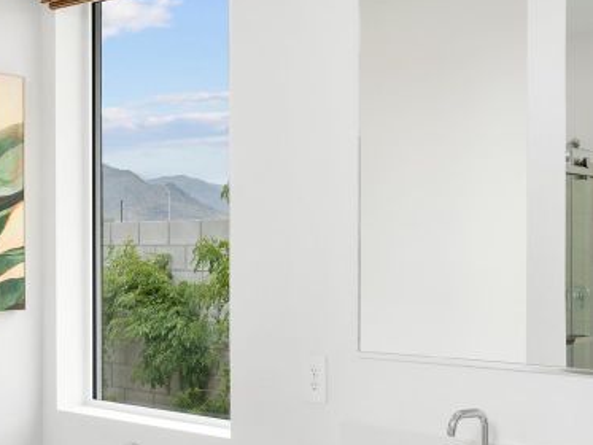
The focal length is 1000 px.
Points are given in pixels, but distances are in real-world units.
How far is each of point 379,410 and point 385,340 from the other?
0.17 meters

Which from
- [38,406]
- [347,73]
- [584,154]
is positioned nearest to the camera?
[584,154]

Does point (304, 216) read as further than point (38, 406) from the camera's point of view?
No

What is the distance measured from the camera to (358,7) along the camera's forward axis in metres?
2.38

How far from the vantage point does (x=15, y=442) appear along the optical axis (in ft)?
10.6

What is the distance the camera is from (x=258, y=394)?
2.59m

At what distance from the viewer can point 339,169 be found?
2.41 metres

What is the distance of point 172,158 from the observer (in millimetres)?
3171

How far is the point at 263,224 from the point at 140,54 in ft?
3.15

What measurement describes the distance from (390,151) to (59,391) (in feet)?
4.95

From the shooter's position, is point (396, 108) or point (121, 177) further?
point (121, 177)

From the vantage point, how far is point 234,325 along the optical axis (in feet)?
8.74

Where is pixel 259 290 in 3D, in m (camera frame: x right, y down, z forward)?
(-0.09, 0.18, 2.60)

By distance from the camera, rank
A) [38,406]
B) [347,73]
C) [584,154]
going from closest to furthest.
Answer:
[584,154]
[347,73]
[38,406]

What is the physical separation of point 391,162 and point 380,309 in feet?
1.11

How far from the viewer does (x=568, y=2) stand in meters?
2.00

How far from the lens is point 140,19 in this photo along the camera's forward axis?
3286 mm

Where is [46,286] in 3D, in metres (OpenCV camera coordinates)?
(-0.80, 0.21, 3.29)

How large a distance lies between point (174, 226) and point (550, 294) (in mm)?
1447

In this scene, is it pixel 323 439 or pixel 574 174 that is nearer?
pixel 574 174

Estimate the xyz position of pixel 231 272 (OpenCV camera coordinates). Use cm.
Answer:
(-17, 13, 268)

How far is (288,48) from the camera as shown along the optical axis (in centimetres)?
254

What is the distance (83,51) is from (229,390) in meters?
1.24
